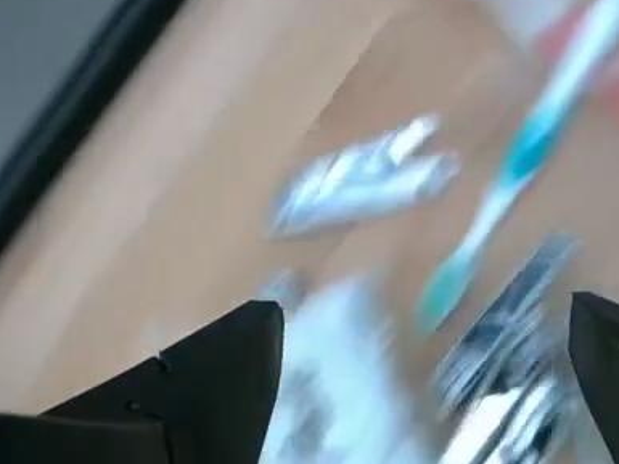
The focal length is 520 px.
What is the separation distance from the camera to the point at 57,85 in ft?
0.961

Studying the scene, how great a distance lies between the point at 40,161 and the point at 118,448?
0.278 metres

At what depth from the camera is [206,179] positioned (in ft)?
0.863

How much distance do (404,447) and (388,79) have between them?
0.155 meters

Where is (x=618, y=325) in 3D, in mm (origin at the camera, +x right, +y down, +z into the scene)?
(52, 16, 82)

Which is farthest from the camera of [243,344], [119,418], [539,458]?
[539,458]

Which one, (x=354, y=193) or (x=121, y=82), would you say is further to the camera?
(x=121, y=82)

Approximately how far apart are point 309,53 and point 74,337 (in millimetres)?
183

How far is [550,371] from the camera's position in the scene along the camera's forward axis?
17.4cm

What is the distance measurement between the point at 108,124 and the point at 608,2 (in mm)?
252

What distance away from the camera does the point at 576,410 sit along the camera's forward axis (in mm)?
170

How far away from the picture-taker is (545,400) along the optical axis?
17.3 centimetres

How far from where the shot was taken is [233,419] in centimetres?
8.1

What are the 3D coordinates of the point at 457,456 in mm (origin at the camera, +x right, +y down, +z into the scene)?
(54, 82, 186)

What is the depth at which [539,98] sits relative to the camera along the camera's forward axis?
20.3 centimetres

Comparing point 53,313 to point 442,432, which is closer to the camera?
point 442,432

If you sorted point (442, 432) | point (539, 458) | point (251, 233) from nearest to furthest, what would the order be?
point (539, 458) → point (442, 432) → point (251, 233)

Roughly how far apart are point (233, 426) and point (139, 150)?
0.229 metres

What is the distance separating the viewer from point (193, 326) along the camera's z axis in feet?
0.819

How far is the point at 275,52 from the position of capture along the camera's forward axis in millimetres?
261

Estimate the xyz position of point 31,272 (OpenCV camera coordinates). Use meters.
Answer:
(-0.147, 0.021, 0.297)

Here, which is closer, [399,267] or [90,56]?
[399,267]

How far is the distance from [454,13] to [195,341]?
201 millimetres
